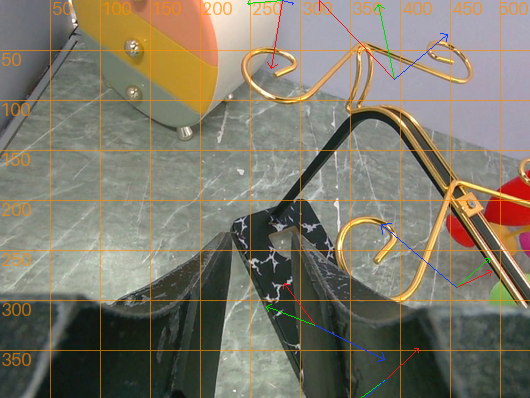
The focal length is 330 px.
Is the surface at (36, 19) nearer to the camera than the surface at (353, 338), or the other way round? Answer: surface at (353, 338)
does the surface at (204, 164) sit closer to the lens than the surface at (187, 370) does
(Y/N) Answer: N.
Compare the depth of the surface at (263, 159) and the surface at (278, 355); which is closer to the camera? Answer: surface at (278, 355)
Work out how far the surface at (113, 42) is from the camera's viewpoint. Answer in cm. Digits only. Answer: 43.3
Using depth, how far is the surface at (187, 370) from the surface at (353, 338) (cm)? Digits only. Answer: 4.2
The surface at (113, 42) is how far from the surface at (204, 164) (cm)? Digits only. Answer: 21.0
